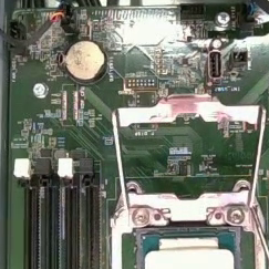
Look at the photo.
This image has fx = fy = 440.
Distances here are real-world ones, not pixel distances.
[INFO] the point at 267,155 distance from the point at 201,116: 1.5 inches
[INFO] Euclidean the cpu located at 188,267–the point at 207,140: 2.5 inches
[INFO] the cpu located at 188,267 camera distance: 8.2 inches
